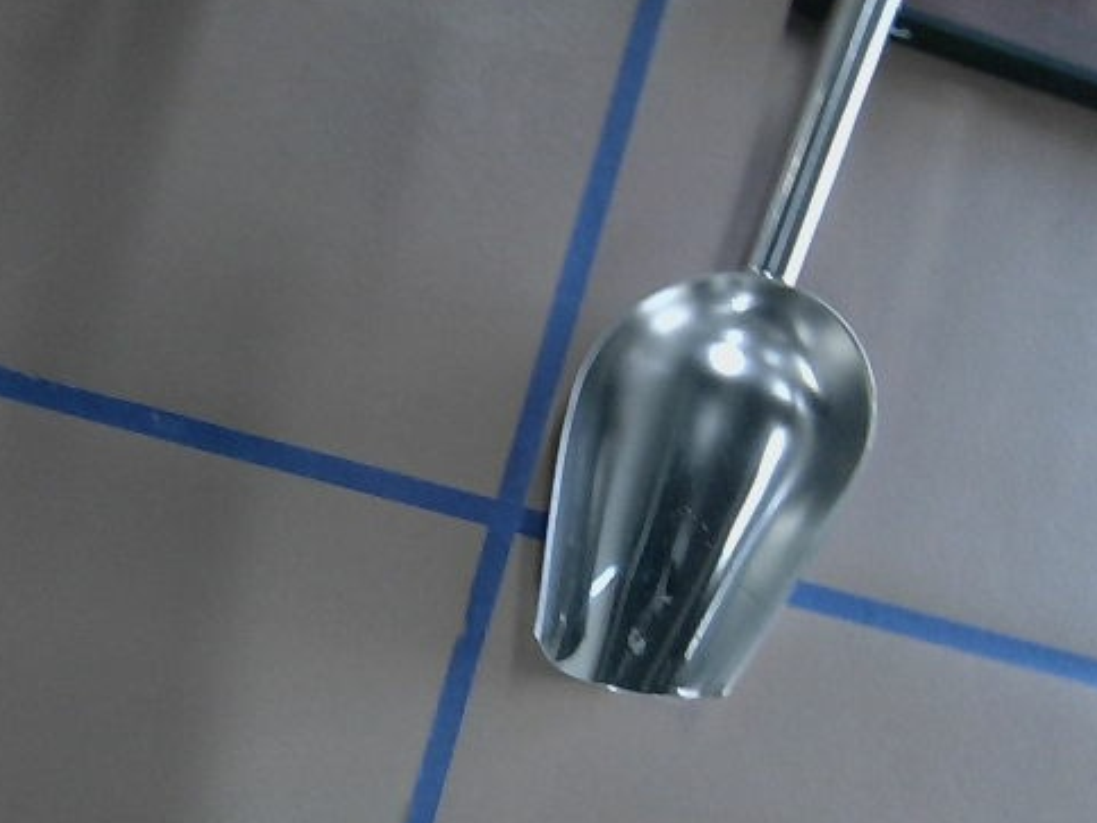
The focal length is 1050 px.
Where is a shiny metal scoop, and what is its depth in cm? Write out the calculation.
Pixel: (710, 486)
Opposite edges: (656, 293), (875, 407)
Apparent size = √((875 - 656)² + (407 - 293)²) = 247 px
Physical size ≈ 7.8 cm
Distance = focal length · physical size / apparent size = 1050 · 7.8 / 247 = 33.2 cm
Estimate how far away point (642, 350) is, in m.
0.337
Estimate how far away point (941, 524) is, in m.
0.381
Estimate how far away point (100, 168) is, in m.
0.357
